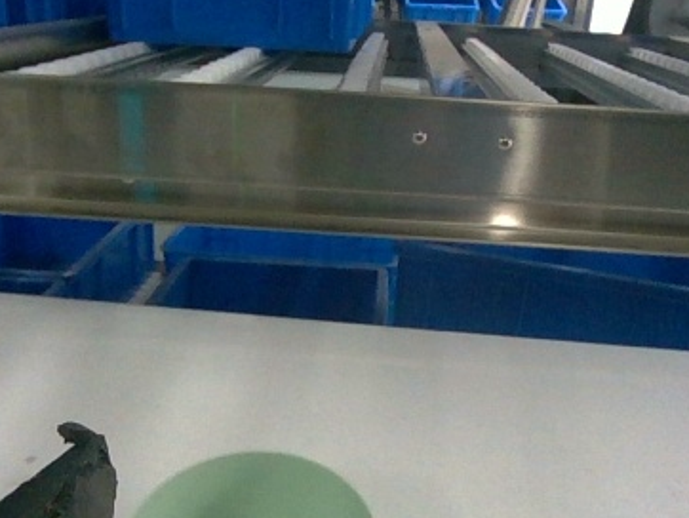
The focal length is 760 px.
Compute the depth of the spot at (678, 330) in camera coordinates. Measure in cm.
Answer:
Around 80.3 cm.
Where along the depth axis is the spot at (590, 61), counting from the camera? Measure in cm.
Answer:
The camera is 107.4 cm from the spot at (590, 61).
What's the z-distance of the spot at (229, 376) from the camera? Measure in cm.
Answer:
53.2 cm, roughly.
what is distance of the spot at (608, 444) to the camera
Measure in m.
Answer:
0.483 m from the camera.
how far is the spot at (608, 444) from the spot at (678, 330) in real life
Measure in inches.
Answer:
They're about 14.7 in apart.
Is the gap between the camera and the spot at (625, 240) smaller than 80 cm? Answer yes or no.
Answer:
yes
